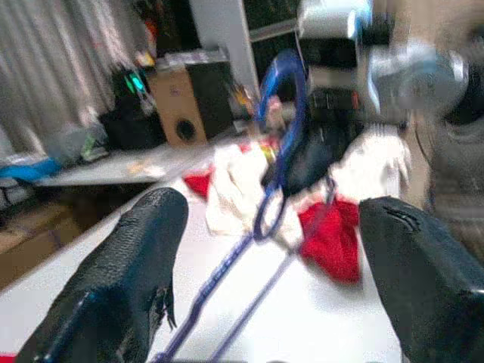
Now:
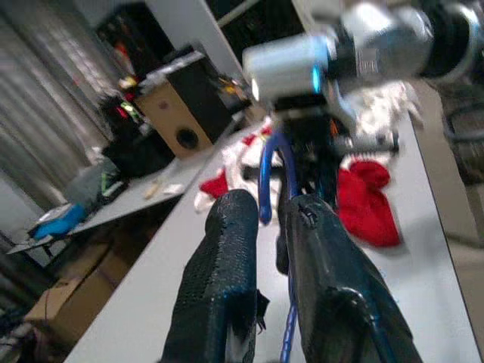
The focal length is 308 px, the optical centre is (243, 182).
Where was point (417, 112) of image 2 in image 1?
[407, 175]
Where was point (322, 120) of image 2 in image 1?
moved
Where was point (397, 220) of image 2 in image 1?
[361, 260]
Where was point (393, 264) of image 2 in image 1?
[342, 298]
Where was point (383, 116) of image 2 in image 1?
[376, 167]
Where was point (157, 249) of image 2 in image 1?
hidden
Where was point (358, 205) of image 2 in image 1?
[328, 235]
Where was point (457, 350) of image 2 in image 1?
out of view
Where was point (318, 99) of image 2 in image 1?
moved
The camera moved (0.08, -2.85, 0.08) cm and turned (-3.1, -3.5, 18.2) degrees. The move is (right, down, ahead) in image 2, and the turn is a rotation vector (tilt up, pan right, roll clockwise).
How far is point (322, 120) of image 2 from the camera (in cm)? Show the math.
Same point in image 1: it moved, so can't triangulate
Estimated depth: about 24.0 cm
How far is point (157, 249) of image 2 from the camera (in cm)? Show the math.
Same point in image 1: hidden, so can't triangulate
Estimated depth: about 79.9 cm
